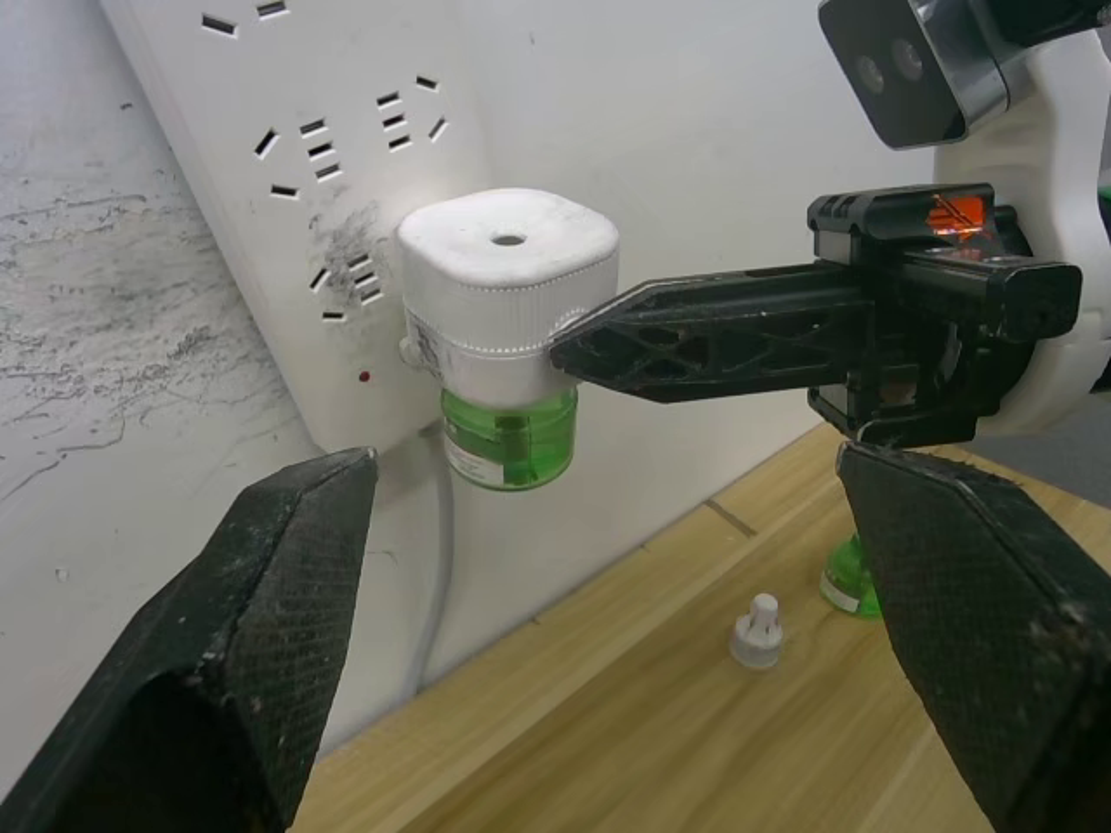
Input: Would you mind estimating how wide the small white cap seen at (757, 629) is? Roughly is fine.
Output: 1in.
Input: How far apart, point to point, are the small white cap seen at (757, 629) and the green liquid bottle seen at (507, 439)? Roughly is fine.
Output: 9in.
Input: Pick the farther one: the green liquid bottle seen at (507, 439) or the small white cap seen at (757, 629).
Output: The small white cap.
